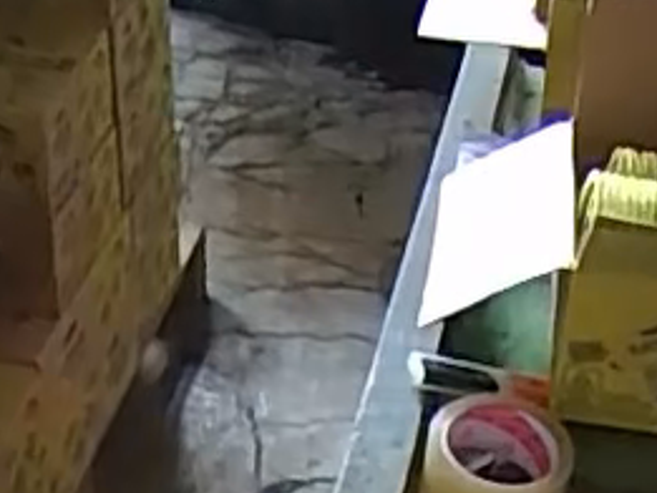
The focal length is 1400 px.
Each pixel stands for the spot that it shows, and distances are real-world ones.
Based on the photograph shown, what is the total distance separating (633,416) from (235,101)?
190.3cm

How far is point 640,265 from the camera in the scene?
87.2 cm

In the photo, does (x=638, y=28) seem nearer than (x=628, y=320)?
No

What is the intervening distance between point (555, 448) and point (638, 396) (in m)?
0.069

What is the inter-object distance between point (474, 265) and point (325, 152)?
4.243 ft

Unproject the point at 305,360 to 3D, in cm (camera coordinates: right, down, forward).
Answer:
(-3.4, 17.4, 215.1)

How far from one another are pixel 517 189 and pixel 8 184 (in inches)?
23.21

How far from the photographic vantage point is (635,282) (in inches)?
35.90

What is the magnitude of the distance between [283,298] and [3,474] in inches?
32.45

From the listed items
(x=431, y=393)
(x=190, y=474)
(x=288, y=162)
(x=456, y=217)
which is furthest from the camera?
(x=288, y=162)

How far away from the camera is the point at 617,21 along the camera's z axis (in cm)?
105.8

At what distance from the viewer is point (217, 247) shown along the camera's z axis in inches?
94.07

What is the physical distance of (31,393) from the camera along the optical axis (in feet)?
4.913

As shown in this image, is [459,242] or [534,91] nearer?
[459,242]

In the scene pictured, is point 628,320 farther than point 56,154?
No

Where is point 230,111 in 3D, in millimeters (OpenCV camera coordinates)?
(-190, -263, 2773)

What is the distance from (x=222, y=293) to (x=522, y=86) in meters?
1.077

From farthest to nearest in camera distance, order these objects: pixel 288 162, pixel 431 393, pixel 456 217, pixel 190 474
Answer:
pixel 288 162 > pixel 190 474 > pixel 456 217 > pixel 431 393

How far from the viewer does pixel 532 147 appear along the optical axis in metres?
1.155

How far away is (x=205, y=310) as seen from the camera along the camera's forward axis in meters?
2.200

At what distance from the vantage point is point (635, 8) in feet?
3.403

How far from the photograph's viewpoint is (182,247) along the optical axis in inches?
82.75

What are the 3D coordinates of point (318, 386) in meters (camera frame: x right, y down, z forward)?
(-0.014, 0.211, 2.131)
